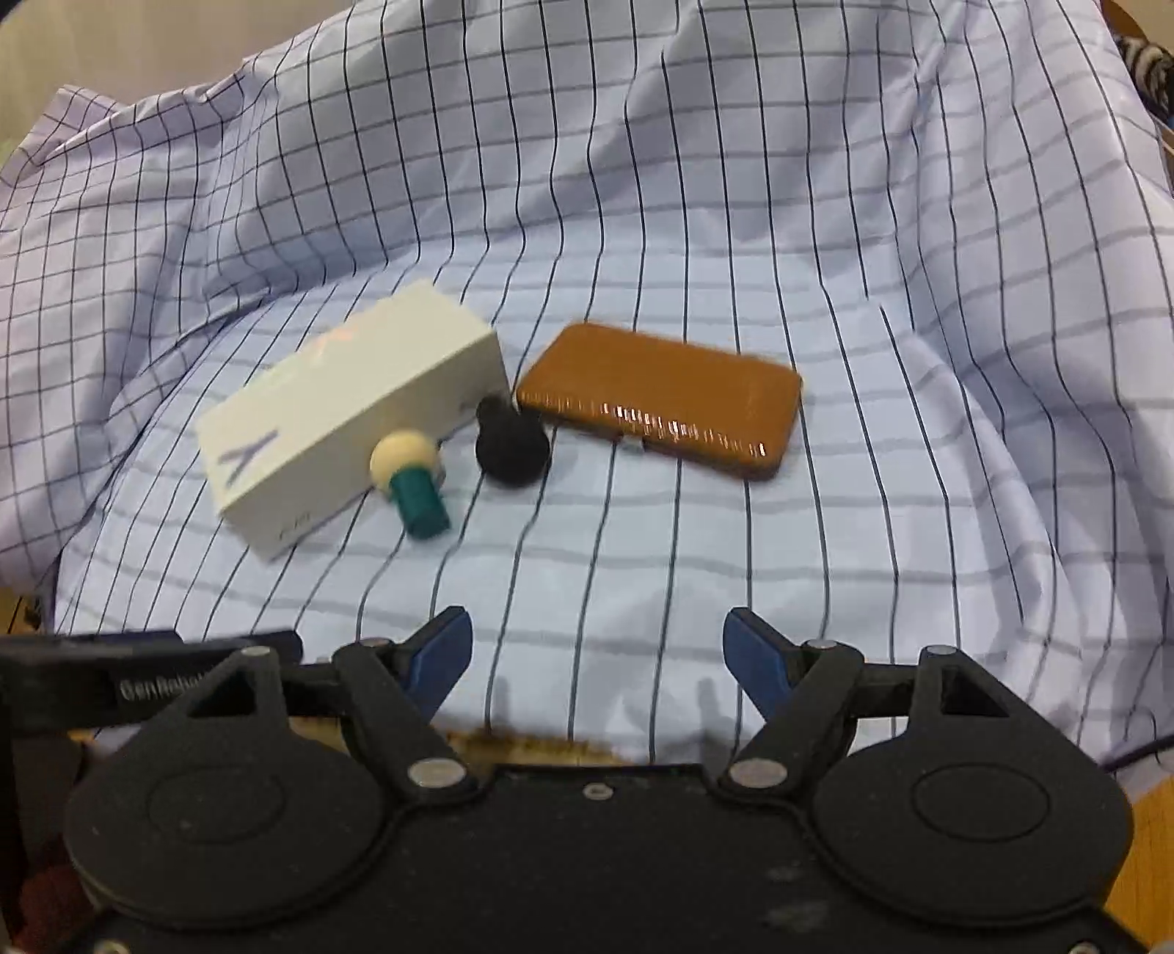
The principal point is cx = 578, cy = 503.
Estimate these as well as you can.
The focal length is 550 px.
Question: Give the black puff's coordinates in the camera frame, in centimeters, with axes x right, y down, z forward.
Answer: (-4.5, -2.1, 27.0)

